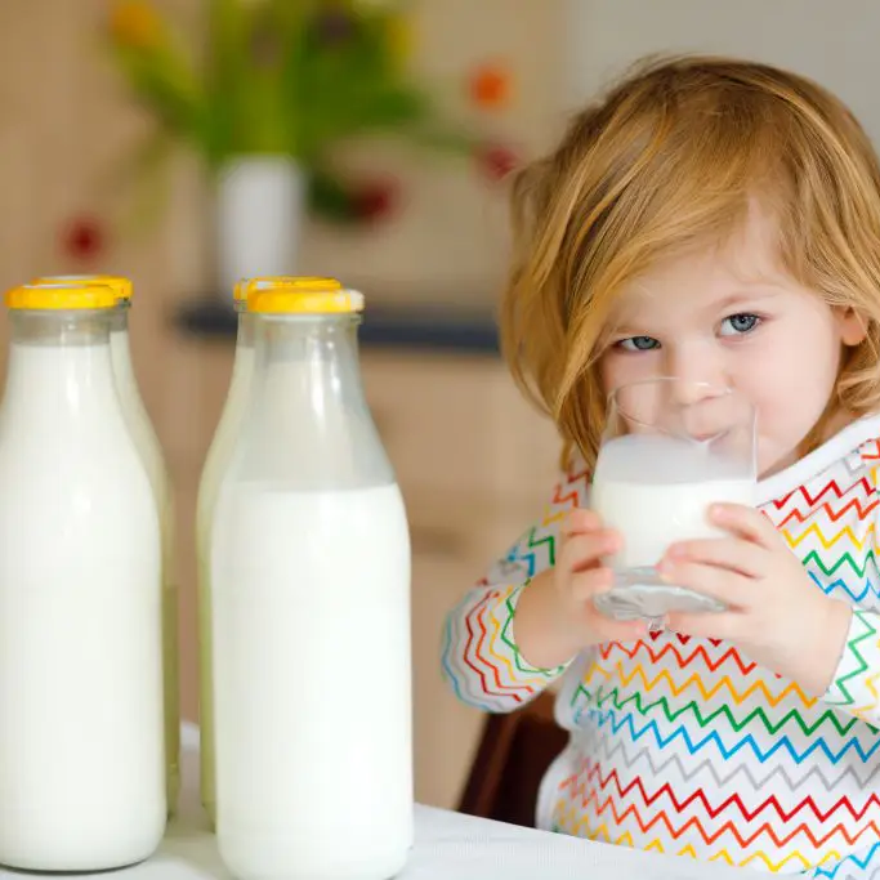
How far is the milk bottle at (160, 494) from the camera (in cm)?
142.8
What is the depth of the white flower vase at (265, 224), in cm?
395.5
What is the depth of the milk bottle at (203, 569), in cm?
141.7
